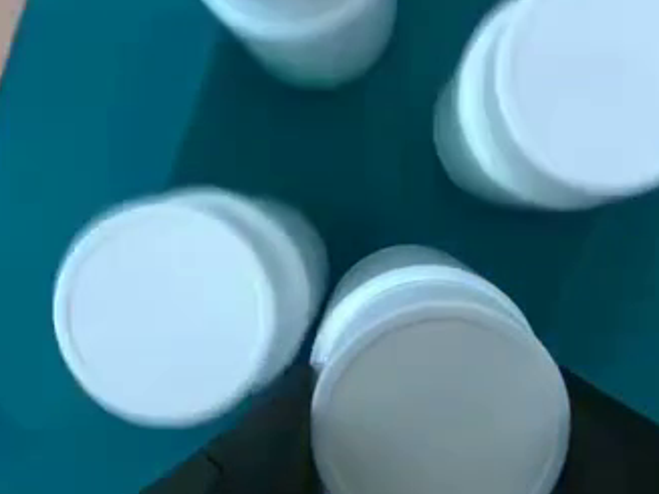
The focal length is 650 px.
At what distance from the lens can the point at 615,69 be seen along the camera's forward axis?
9.5cm

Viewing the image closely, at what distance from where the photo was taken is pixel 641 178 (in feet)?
0.313

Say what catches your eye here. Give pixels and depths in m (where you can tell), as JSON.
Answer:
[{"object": "pill bottle", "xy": [438, 408], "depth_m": 0.086}, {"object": "basket", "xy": [23, 317]}]

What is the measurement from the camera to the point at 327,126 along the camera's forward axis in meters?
0.182

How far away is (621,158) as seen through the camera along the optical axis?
0.096 meters

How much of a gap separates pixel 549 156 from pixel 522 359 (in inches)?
1.25

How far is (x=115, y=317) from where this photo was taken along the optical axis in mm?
104

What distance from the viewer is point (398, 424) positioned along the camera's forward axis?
8.7cm

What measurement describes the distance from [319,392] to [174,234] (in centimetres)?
3.4

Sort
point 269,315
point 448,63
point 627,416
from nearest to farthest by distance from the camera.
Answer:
point 627,416
point 269,315
point 448,63

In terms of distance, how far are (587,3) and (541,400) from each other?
5.8 centimetres

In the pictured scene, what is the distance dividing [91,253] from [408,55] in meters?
0.110

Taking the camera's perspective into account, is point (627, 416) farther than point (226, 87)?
No

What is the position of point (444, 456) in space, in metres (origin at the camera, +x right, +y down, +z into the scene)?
(0.016, 0.029, 0.087)

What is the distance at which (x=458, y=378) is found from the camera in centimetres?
8.6

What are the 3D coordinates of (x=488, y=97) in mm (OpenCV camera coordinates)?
(25, -23, 102)

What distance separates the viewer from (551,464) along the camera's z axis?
3.34 inches

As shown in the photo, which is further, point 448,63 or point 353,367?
point 448,63
